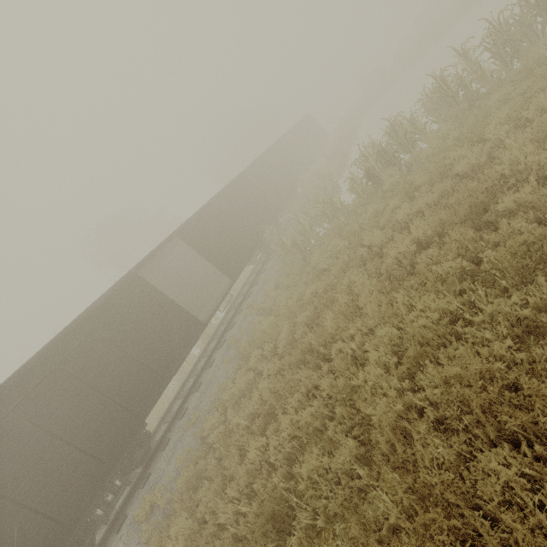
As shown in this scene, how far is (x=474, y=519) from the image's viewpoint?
95.3 inches

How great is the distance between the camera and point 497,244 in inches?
179

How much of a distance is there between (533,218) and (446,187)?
8.30ft

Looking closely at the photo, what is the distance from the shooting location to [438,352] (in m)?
4.02

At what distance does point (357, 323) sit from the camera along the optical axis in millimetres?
5785

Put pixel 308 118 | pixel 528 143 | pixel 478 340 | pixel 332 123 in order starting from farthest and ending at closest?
pixel 332 123, pixel 308 118, pixel 528 143, pixel 478 340

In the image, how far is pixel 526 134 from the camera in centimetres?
513

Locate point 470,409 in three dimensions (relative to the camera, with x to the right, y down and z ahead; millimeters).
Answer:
(2008, 1389, 2787)

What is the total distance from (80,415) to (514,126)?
13.0 metres

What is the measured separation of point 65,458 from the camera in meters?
7.18

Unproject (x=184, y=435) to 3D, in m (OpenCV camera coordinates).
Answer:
(-2.83, 5.14, 8.68)

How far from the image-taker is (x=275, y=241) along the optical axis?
612 inches

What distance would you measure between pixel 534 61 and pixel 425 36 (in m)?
31.0

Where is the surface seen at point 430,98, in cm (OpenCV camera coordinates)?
(615, -685, 1072)

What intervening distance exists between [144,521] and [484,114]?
13.8m

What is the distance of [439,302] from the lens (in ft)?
14.1

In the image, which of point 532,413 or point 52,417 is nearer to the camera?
point 532,413

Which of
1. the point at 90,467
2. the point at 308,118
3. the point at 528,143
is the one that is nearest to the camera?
the point at 528,143

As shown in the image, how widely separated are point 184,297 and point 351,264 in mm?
10397

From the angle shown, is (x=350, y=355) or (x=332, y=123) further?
(x=332, y=123)

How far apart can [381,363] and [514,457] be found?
2020mm

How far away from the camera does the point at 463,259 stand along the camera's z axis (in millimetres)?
4742

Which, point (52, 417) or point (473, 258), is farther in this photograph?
point (52, 417)
